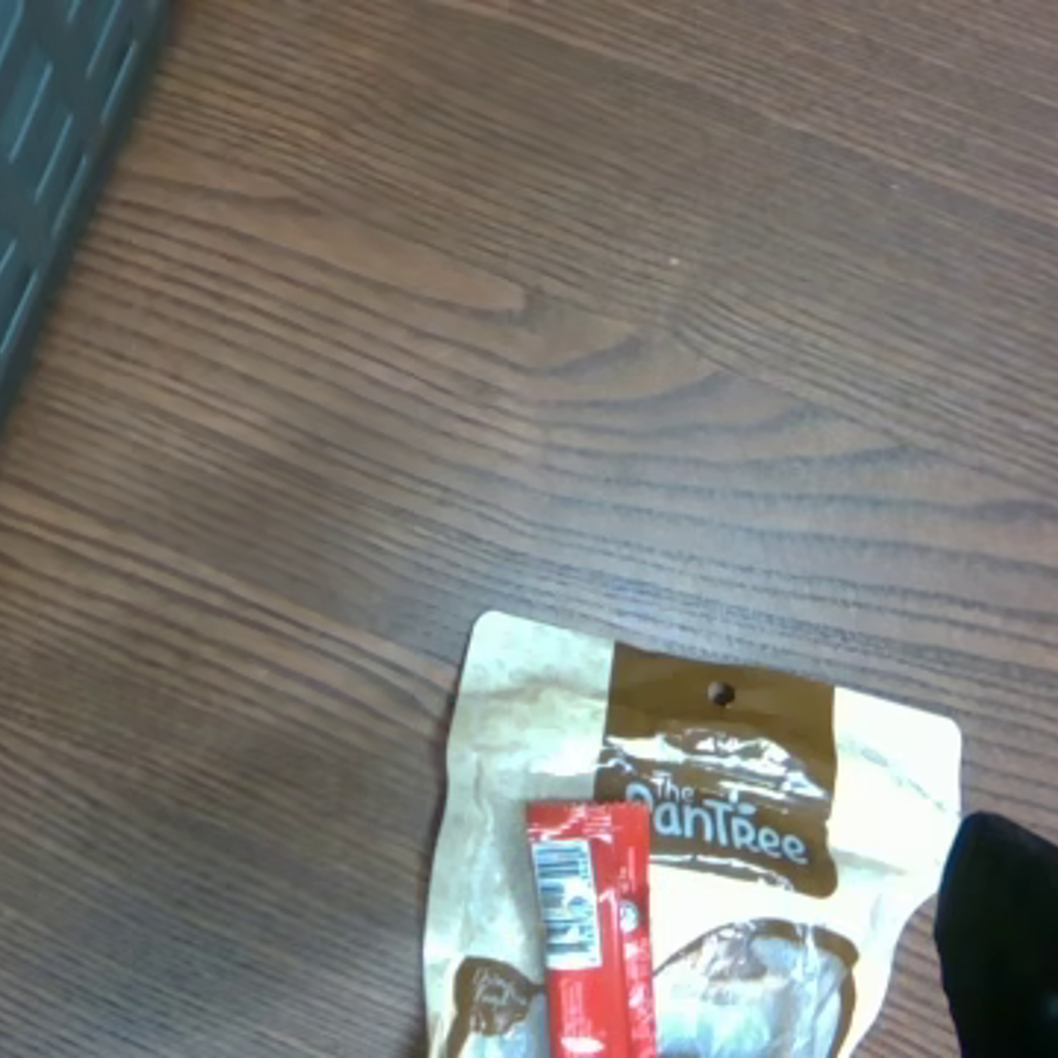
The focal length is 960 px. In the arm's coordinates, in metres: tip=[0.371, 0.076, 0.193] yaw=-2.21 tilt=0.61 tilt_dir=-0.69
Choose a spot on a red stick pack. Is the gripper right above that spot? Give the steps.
Red stick pack: pixel (586, 836)
Where the gripper would land: (389, 738)
Offset right in the picture ≈ 0.054 m
Offset up in the picture ≈ -0.024 m
Picture right, in the arm's axes = (cos(yaw), sin(yaw)) = (cos(-2.21), sin(-2.21)) = (-0.597, -0.803)
Picture up, in the arm's axes = (-sin(yaw), cos(yaw)) = (0.803, -0.597)
Move = offset right × picture right + offset up × picture up = 0.054 × (-0.597, -0.803) + (-0.024) × (0.803, -0.597) = (-0.052, -0.029) m
New position = tip + move = (0.371, 0.076) + (-0.052, -0.029) = (0.319, 0.047) m
Length of the move = √((-0.052)² + (-0.029)²) = 0.060 m
Lined up (within 0.02 m)? 0.060 ≥ 0.02, so no
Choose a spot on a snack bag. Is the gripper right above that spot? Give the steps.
Snack bag: pixel (789, 777)
Where the gripper would land: (389, 738)
Offset right in the picture ≈ 0.117 m
Offset up in the picture ≈ -0.009 m
Picture right, in the arm's axes = (cos(yaw), sin(yaw)) = (cos(-2.21), sin(-2.21)) = (-0.597, -0.803)
Picture up, in the arm's axes = (-sin(yaw), cos(yaw)) = (0.803, -0.597)
Move = offset right × picture right + offset up × picture up = 0.117 × (-0.597, -0.803) + (-0.009) × (0.803, -0.597) = (-0.077, -0.089) m
New position = tip + move = (0.371, 0.076) + (-0.077, -0.089) = (0.294, -0.013) m
Length of the move = √((-0.077)² + (-0.089)²) = 0.118 m
Lined up (within 0.02 m)? 0.118 ≥ 0.02, so no
